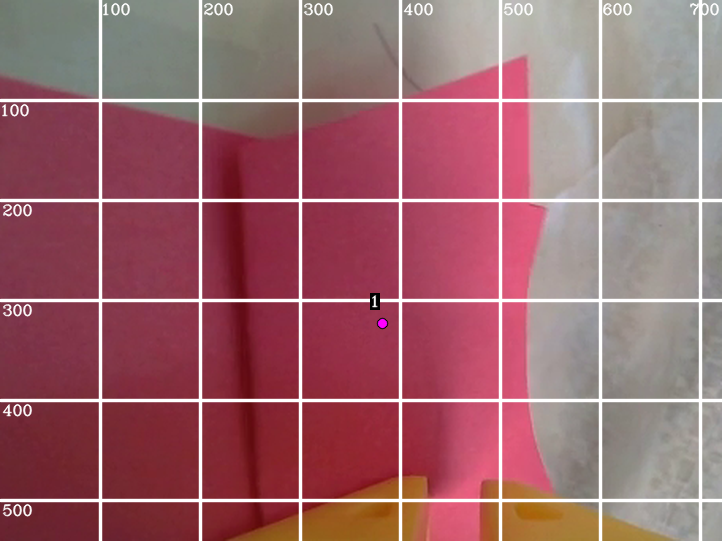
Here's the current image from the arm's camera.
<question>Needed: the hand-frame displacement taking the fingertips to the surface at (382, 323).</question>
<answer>Left: 0.010 m; up: 0.030 m; forward: 0.003 m.</answer>
